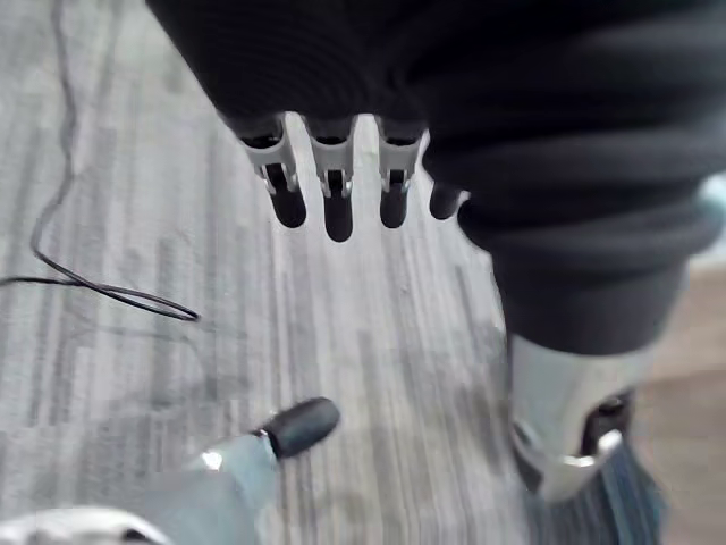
The distance from the camera to pixel (364, 514) exceeds that to pixel (339, 169) by 39.7 centimetres.
Seen from the camera, pixel (345, 156) lies at a depth of 14.1 centimetres.
The distance between the lens and pixel (286, 167) is 13.9 centimetres.
The distance between the lens and pixel (31, 446) is 44.8 centimetres.
Pixel (345, 156) and pixel (262, 40) sit about 7.9 centimetres from each other.
